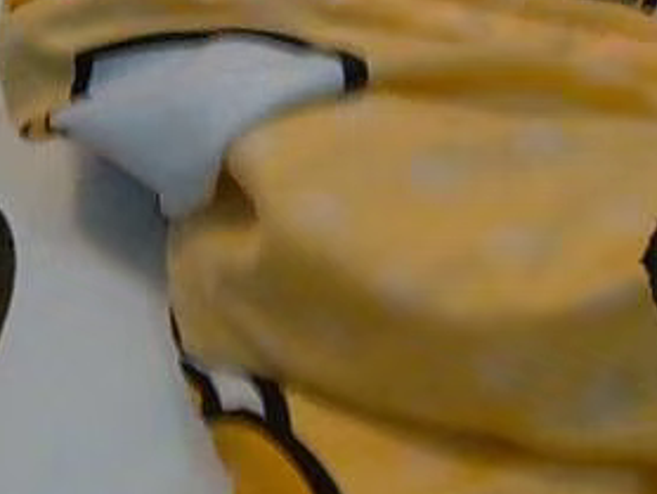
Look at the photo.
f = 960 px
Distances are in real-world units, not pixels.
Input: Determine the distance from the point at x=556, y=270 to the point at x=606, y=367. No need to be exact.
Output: 21 mm
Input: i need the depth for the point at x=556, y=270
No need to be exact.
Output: 203 mm
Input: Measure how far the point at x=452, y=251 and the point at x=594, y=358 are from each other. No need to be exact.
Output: 36 mm
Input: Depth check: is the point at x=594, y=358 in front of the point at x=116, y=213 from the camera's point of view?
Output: yes
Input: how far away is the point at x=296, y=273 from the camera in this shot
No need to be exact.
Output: 228 mm
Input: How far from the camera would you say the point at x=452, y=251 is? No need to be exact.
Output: 212 mm
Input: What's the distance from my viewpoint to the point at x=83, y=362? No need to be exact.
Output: 308 mm
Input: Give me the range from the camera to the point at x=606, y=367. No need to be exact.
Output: 201 mm
